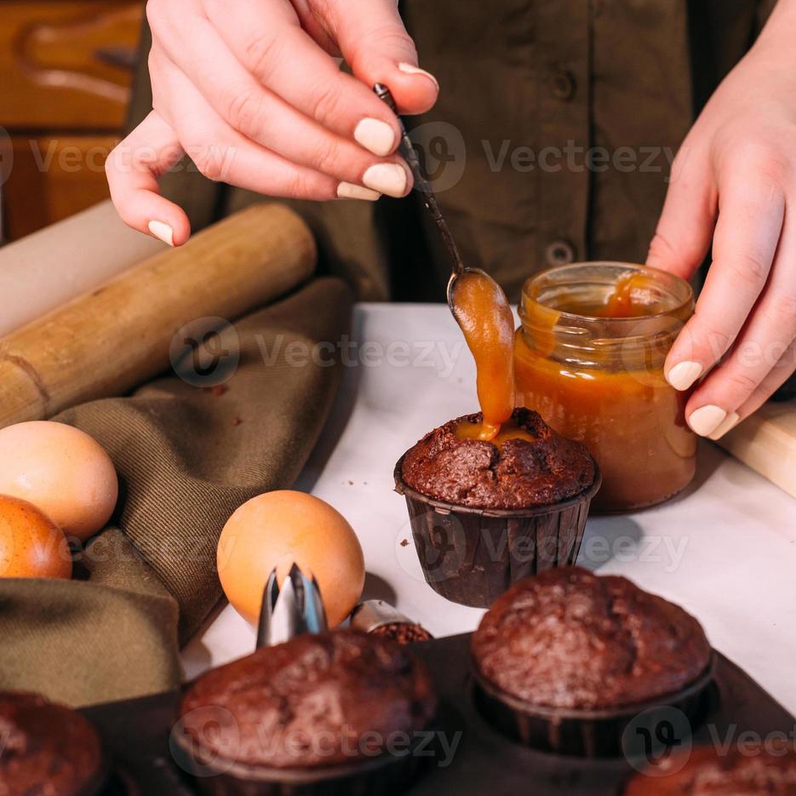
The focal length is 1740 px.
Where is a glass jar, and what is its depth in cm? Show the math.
Position in the image: (609, 375)
Edges: (571, 265), (654, 502)
Size in pixels = √((654 − 571)² + (502 − 265)²) = 251 px
Real size ≈ 9.5 cm
Distance from the camera = focal length × real size ÷ size in pixels = 1740 × 9.5 ÷ 251 = 65.9 cm
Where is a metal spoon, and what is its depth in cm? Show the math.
Position in the image: (430, 201)
Edges: (380, 83), (457, 318)
Size in pixels = √((457 − 380)² + (318 − 83)²) = 247 px
Real size ≈ 8.5 cm
Distance from the camera = focal length × real size ÷ size in pixels = 1740 × 8.5 ÷ 247 = 59.9 cm
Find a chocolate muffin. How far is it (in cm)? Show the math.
Position in the image: (585, 660)
Edges: (472, 662), (712, 657)
Size in pixels = √((712 − 472)² + (662 − 657)²) = 240 px
Real size ≈ 6.9 cm
Distance from the camera = focal length × real size ÷ size in pixels = 1740 × 6.9 ÷ 240 = 50.0 cm
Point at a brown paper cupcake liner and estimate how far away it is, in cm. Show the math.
Position in the image: (587, 721)
Edges: (489, 721), (707, 708)
Size in pixels = √((707 − 489)² + (721 − 708)²) = 218 px
Real size ≈ 6.2 cm
Distance from the camera = focal length × real size ÷ size in pixels = 1740 × 6.2 ÷ 218 = 49.5 cm
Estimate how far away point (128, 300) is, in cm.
75.0
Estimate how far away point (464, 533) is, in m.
0.590
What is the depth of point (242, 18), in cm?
58.8
